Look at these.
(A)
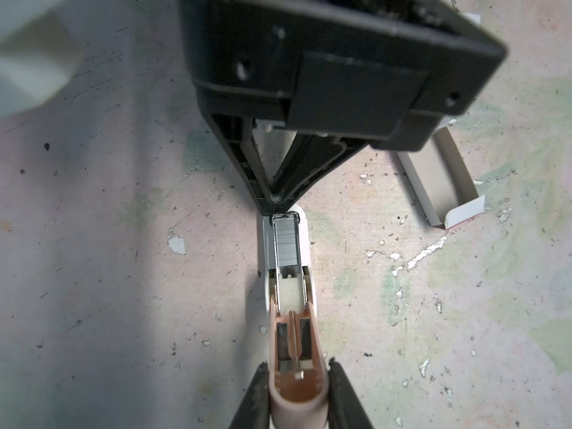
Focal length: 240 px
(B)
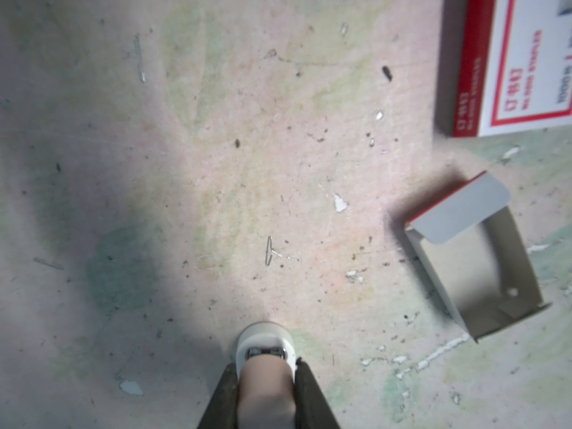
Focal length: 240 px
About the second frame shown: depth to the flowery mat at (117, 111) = 0.084 metres
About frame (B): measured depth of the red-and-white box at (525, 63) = 0.078 metres
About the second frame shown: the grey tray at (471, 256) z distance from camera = 0.107 metres
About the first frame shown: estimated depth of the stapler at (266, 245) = 0.147 metres
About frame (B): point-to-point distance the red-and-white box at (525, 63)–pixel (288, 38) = 0.068 metres
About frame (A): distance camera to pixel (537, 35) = 0.167 metres
